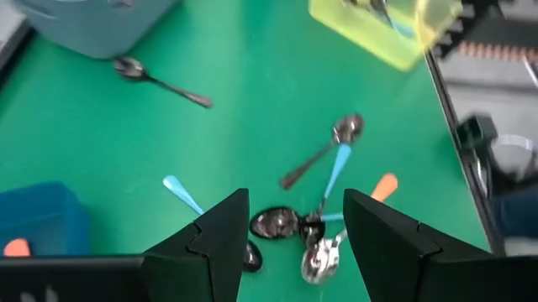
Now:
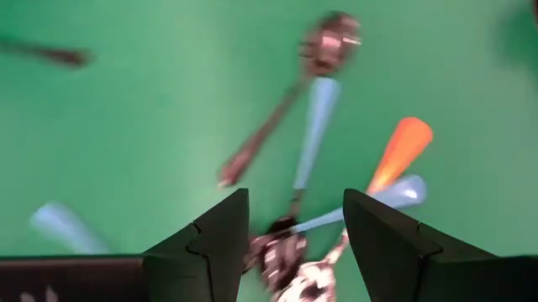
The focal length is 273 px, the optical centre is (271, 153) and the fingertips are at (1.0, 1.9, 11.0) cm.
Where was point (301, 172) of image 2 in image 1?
[328, 188]
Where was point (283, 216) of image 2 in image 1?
[313, 210]
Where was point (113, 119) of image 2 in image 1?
[221, 140]
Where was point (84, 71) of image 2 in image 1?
[209, 111]
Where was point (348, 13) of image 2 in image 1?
[360, 115]
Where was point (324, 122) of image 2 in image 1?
[342, 166]
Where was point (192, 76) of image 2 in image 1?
[271, 128]
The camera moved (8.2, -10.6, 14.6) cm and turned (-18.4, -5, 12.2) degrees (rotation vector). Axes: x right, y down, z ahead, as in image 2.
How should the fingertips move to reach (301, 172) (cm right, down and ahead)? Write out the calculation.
Match in image 1: (328, 188)
Lens distortion: small
Corrected for the turn = (328, 188) rotated by (18.4, 5, -12.2) degrees = (352, 84)
Disparity in y = 84 - 172 = -88 px
Pixels from centre = 84 - 153 = -69 px
Depth = (focal length * move down - pixels from centre * move ahead) / disparity = (273 * (-10.6) - (-69) * 14.6) / (-88) = (-2893.8 - (-1007.4)) / (-88) = -1886.4 / (-88) = 21.4 cm
Right of the camera = (x - centre x) * depth / focal length = (301 - 271) * 21.4 / 273 = 2.4 cm
Down from the camera = (y - centre y) * depth / focal length = (172 - 153) * 21.4 / 273 = 1.5 cm
Offset = (right, down, depth) - fingertips = (2.4, 1.5, 21.4) - (1.0, 1.9, 11.0) = (1.4, -0.4, 10.4) cm
Is that point where the fingertips would close? no
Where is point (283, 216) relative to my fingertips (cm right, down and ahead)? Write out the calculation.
Match in image 1: (313, 210)
Lens distortion: small
Corrected for the turn = (313, 210) rotated by (18.4, 5, -12.2) degrees = (339, 109)
Disparity in y = 109 - 216 = -107 px
Pixels from centre = 109 - 153 = -44 px
Depth = (focal length * move down - pixels from centre * move ahead) / disparity = (273 * (-10.6) - (-44) * 14.6) / (-107) = (-2893.8 - (-642.4)) / (-107) = -2251.4 / (-107) = 21.0 cm
Right of the camera = (x - centre x) * depth / focal length = (283 - 271) * 21.0 / 273 = 0.9 cm
Down from the camera = (y - centre y) * depth / focal length = (216 - 153) * 21.0 / 273 = 4.8 cm
Offset = (right, down, depth) - fingertips = (0.9, 4.8, 21.0) - (1.0, 1.9, 11.0) = (-0.1, 2.9, 10.0) cm
Is that point where the fingertips would close? no
